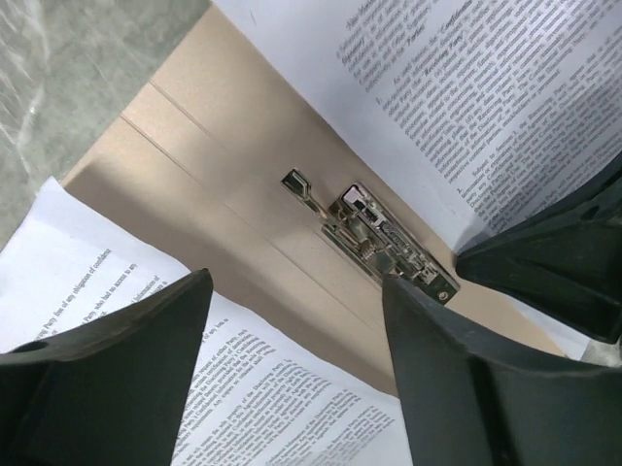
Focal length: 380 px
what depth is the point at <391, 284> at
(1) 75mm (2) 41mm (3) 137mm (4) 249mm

3

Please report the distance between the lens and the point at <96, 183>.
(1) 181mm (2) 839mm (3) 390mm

1

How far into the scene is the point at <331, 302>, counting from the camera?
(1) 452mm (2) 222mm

2

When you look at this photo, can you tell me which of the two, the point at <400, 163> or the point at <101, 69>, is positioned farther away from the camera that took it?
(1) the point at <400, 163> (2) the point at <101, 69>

1

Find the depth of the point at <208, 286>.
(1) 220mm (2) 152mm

2

